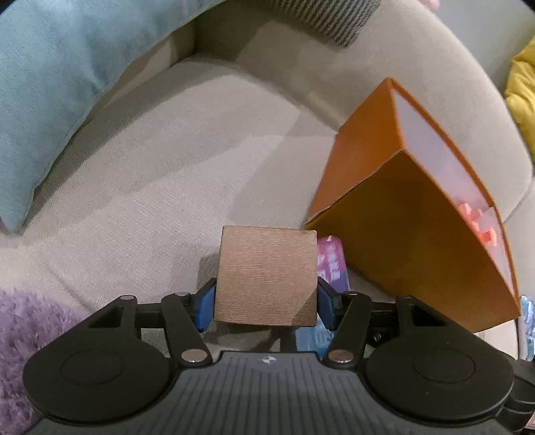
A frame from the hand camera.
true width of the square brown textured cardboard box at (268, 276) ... 5.2 centimetres
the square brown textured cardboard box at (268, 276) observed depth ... 12.8 centimetres
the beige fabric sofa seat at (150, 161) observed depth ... 18.4 centimetres
